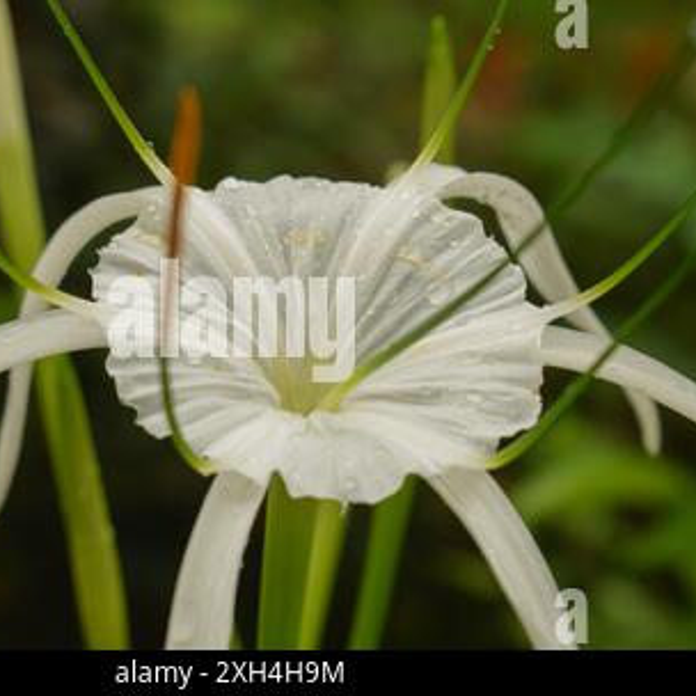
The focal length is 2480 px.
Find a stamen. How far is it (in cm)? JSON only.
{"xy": [184, 175], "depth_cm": 31.3}
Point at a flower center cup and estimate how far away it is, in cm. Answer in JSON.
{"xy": [317, 328], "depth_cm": 35.9}
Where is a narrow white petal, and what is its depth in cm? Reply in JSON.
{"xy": [28, 307], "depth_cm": 38.4}
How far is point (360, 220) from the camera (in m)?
0.378
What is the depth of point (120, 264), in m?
0.367
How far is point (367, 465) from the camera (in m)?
0.336
